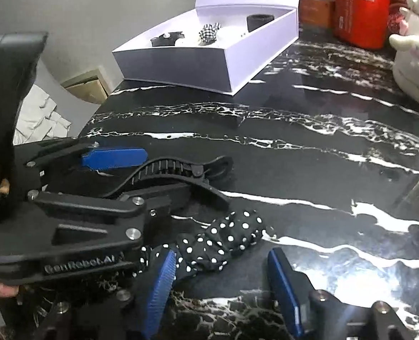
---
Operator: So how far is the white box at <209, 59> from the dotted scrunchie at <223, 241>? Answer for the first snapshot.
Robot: 18.3cm.
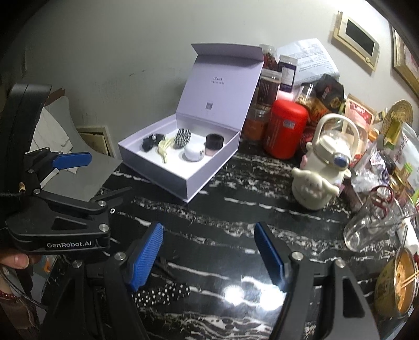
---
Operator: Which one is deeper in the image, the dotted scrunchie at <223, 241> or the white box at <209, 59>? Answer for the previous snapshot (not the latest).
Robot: The white box.
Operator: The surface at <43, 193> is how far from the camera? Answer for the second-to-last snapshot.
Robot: 9.2cm.
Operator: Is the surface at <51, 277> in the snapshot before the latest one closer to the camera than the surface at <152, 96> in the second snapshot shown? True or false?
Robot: True.
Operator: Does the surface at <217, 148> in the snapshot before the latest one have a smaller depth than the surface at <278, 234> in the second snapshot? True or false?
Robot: True.
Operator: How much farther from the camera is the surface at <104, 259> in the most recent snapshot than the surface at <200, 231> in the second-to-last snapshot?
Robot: 5.6cm.
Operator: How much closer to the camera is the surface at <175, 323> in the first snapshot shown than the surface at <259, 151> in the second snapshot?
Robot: 33.2cm.
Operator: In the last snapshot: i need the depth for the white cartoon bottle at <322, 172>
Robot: 22.8cm.
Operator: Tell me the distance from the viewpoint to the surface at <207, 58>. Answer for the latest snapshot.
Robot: 40.2cm.
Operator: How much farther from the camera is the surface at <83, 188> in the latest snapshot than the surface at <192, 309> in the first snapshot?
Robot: 53.8cm.
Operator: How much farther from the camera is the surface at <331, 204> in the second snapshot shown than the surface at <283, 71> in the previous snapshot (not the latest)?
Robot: 5.5cm.
